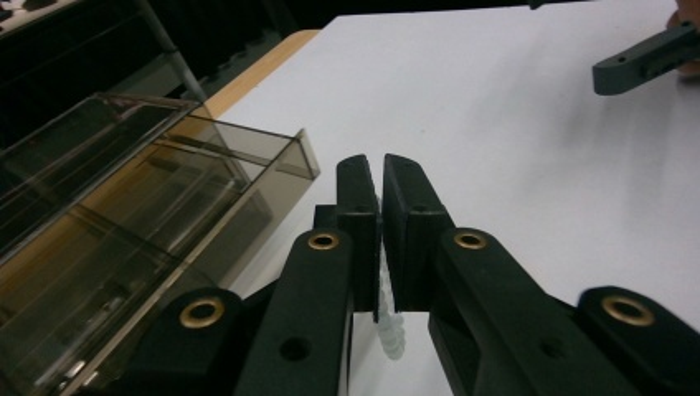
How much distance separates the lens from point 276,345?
0.05m

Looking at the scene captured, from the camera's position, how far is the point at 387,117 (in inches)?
13.23

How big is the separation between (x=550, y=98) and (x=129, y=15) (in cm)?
181.3

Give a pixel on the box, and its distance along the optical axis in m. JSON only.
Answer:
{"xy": [122, 240], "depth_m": 0.188}

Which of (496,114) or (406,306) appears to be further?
(496,114)

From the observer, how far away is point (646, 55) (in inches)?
6.71

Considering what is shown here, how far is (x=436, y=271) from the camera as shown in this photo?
0.08 metres

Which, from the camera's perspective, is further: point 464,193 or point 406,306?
point 464,193

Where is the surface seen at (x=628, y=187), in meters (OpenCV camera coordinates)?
(0.169, -0.007, 0.216)

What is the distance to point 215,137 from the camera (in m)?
0.21

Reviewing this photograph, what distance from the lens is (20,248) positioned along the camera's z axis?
0.508 feet

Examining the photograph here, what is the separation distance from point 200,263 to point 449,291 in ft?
0.34

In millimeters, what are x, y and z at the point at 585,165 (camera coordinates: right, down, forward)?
(157, -22, 237)

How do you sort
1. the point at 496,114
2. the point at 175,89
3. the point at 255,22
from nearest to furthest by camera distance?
the point at 496,114
the point at 175,89
the point at 255,22

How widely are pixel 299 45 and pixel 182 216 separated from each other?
1.447ft

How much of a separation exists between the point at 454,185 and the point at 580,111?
11.9cm

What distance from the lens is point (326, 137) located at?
341mm

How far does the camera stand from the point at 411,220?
0.267ft
